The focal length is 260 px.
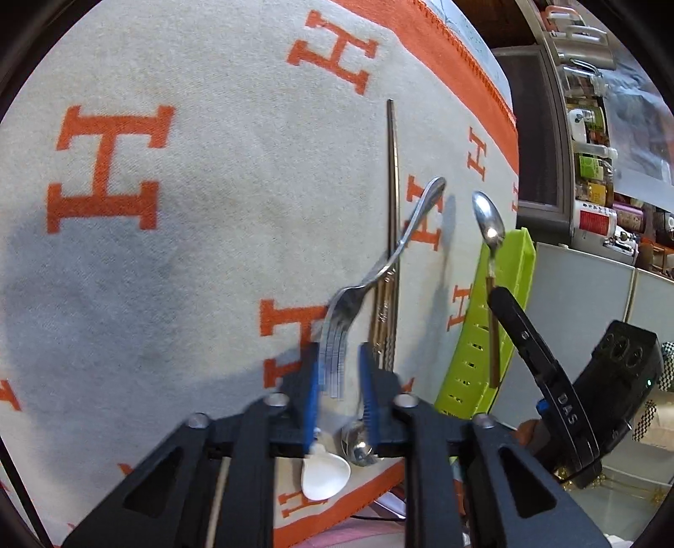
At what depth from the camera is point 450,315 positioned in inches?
8.54

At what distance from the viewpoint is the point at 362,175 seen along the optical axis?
0.12 meters

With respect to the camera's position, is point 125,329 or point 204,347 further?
point 204,347

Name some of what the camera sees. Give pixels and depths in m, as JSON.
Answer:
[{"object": "metal spoon bowl", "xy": [358, 439], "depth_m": 0.156}, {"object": "steel fork", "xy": [347, 302], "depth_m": 0.127}, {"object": "white ceramic spoon", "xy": [324, 476], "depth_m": 0.145}]

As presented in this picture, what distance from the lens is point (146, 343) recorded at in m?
0.07

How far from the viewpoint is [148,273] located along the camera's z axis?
0.07 metres

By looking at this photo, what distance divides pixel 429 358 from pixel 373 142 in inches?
6.97

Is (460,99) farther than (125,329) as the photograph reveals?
Yes

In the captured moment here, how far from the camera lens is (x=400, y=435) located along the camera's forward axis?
0.07 meters

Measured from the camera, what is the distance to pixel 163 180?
0.07 m

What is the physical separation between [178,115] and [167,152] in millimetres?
14

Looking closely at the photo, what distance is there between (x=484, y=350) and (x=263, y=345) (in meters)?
0.21

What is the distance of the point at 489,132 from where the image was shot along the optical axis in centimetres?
21.0

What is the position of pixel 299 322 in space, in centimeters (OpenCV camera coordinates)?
(-1.6, 1.6, 11.6)

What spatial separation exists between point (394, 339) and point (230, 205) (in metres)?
0.12

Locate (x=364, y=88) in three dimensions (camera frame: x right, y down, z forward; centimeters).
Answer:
(1.5, -10.1, 10.4)

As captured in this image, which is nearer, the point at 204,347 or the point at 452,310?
the point at 204,347

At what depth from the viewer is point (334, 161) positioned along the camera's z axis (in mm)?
106
